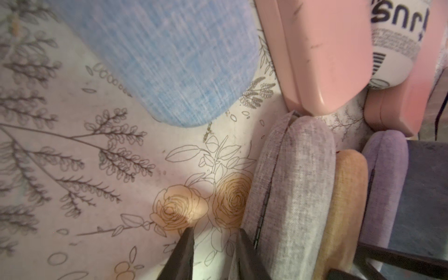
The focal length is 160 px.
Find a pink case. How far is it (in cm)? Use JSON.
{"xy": [318, 33], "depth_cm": 8.7}
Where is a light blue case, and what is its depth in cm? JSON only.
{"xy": [179, 49], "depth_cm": 5.2}
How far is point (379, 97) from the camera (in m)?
0.164
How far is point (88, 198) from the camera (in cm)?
7.3
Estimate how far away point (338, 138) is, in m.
0.160
